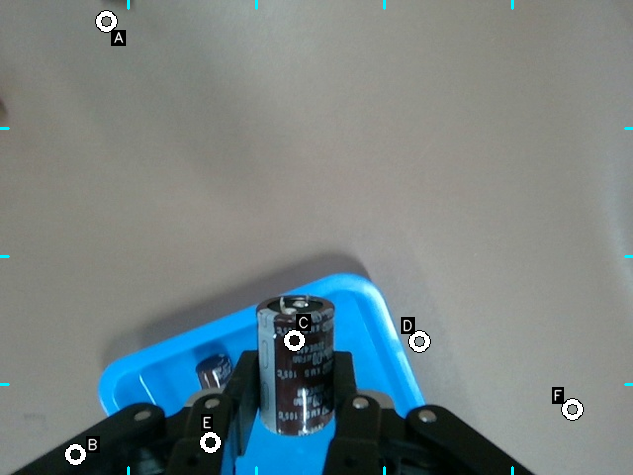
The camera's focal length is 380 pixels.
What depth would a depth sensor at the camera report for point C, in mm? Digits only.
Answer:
135
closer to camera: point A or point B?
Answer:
point B
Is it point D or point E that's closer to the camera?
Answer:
point E
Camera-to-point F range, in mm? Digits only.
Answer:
371
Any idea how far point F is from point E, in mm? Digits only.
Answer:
407
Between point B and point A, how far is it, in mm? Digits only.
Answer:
317
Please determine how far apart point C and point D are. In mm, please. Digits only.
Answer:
249
